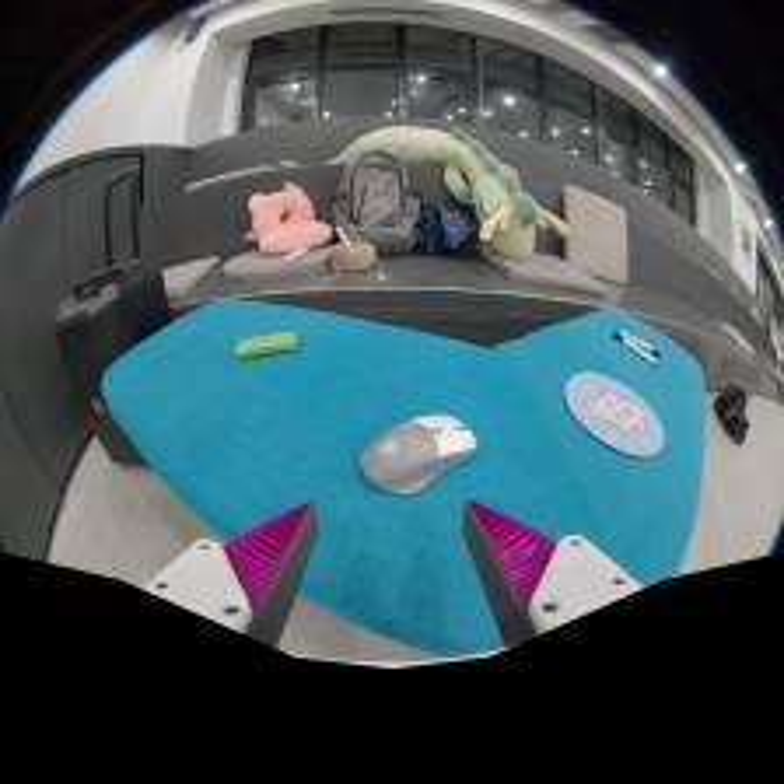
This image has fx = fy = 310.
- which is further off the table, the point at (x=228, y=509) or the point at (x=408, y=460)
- The point at (x=408, y=460).
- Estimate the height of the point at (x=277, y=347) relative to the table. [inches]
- 0.6 inches.
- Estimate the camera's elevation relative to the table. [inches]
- 9.9 inches.
